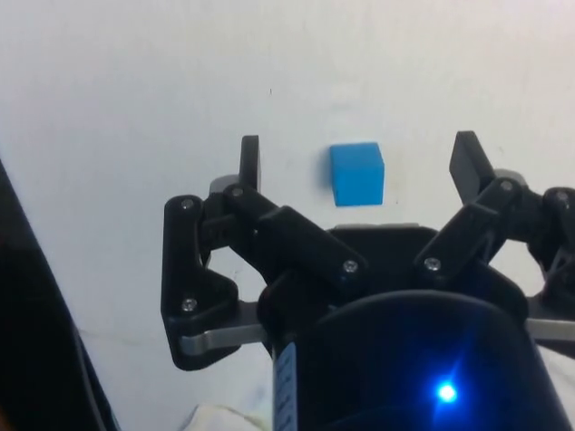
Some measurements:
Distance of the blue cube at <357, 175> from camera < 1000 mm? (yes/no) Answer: Yes.
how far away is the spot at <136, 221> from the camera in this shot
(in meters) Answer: About 0.644 m.
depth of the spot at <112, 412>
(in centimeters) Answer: About 86.3 cm.
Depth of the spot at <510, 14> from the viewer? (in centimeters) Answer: About 51.1 cm.
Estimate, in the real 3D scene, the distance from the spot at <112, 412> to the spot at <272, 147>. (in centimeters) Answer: About 53.5 cm.
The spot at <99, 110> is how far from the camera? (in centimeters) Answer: About 55.9 cm.
